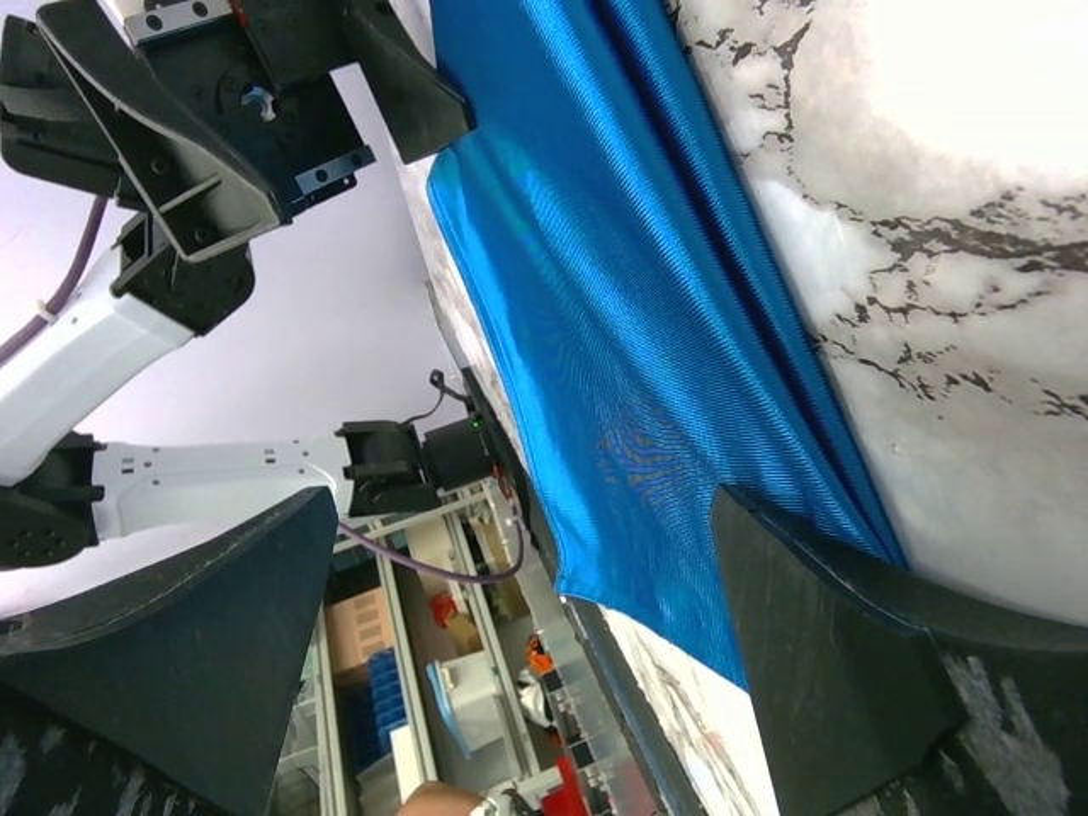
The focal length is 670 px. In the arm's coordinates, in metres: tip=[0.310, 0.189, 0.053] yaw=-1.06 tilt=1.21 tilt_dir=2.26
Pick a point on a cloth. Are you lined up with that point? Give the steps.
Cloth: at (667, 381)
Going straight down, the gripper lands at: (683, 440)
Offset right in the image ~ -0.009 m
Offset up in the image ~ 0.012 m
Image right, in the arm's axes = (cos(yaw), sin(yaw)) = (cos(-1.06), sin(-1.06)) = (0.489, -0.872)
Image up, in the arm's axes = (-sin(yaw), cos(yaw)) = (0.872, 0.489)
Move = offset right * image right + offset up * image up = -0.009 * (0.489, -0.872) + 0.012 * (0.872, 0.489) = (0.006, 0.014) m
New position = tip + move = (0.310, 0.189) + (0.006, 0.014) = (0.316, 0.203) m
Length of the move = sqrt(0.006**2 + 0.014**2) = 0.015 m
Lined up (within 0.02 m)? 0.015 < 0.02, so yes
